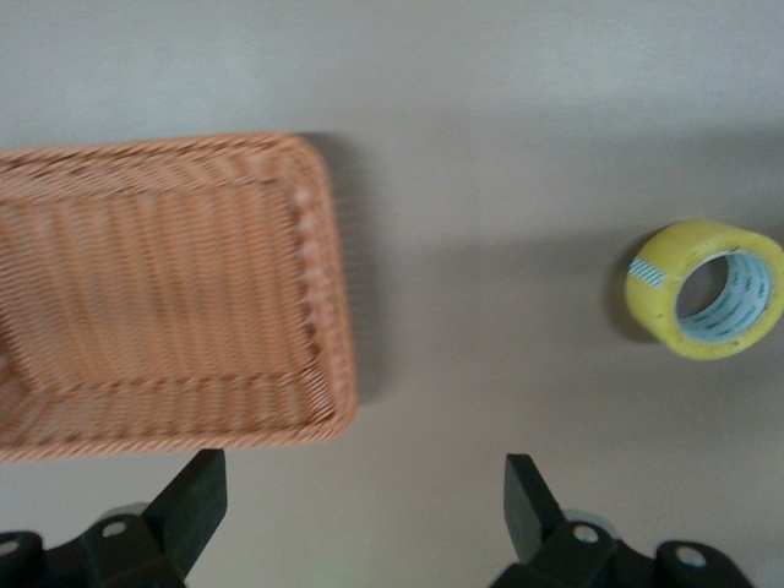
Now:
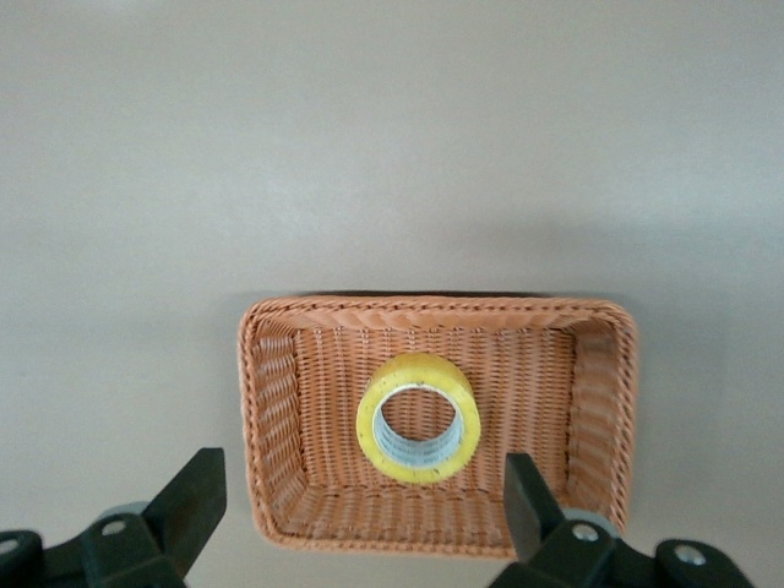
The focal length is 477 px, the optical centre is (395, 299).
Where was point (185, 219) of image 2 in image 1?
out of view
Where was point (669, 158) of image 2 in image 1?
out of view
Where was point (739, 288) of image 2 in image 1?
[481, 113]
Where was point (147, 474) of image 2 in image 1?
out of view
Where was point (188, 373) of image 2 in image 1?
out of view
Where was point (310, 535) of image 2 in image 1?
[19, 445]
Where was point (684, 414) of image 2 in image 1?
[437, 272]
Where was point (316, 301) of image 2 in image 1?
out of view
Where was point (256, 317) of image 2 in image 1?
out of view
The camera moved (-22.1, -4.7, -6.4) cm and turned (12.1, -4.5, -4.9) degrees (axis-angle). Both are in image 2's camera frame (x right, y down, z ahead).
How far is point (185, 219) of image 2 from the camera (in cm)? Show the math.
Match in image 1: out of view, so can't triangulate
Depth by eye ≈ 47.2 cm
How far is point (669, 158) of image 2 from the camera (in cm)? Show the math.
Match in image 1: out of view, so can't triangulate
Depth by eye ≈ 43.1 cm
